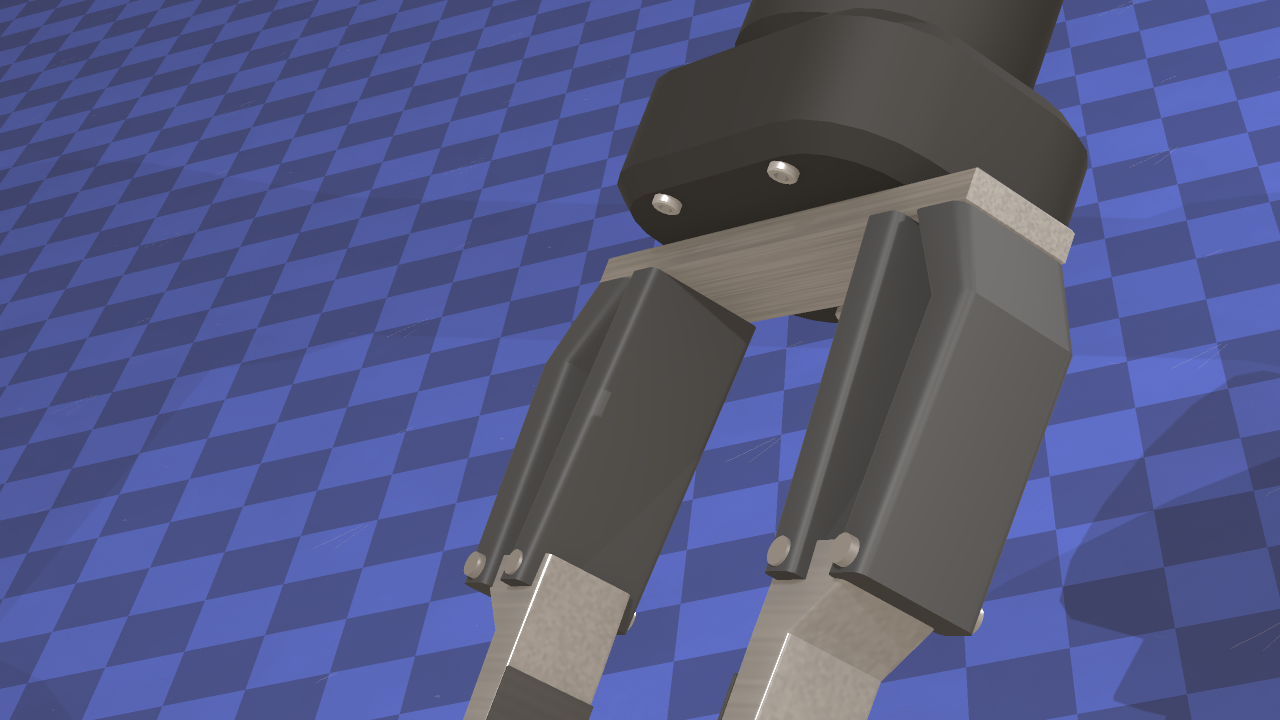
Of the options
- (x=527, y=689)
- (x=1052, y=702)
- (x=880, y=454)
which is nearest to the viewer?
(x=880, y=454)

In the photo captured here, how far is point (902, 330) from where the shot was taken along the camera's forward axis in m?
0.356

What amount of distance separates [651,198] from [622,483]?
49mm

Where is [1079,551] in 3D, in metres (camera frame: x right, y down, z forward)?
(0.149, 0.065, 0.824)

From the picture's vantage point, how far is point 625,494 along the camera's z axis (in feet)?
1.361

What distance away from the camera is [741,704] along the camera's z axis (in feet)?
1.106

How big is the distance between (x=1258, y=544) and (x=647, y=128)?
45.1cm

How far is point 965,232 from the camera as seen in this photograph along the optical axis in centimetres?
34.4

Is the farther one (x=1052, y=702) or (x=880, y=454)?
(x=1052, y=702)

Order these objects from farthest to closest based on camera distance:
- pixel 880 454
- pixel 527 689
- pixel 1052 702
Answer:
pixel 1052 702 → pixel 527 689 → pixel 880 454

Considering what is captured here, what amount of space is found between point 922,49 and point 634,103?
0.925 m

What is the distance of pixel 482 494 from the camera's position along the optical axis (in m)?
0.977

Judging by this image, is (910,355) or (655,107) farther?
(655,107)

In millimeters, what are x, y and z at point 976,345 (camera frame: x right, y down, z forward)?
(47, -2, 336)

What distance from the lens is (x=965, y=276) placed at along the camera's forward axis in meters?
0.338

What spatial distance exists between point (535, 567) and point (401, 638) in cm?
50.6

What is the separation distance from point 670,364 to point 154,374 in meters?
0.789

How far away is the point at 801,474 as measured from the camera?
1.137 ft

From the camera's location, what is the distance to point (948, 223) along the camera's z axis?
34.8cm

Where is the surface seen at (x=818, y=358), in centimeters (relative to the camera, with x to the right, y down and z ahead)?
(7.3, -0.1, 99.1)

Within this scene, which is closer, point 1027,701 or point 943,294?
point 943,294

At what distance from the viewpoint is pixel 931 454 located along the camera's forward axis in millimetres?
332

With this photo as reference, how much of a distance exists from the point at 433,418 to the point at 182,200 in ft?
1.228
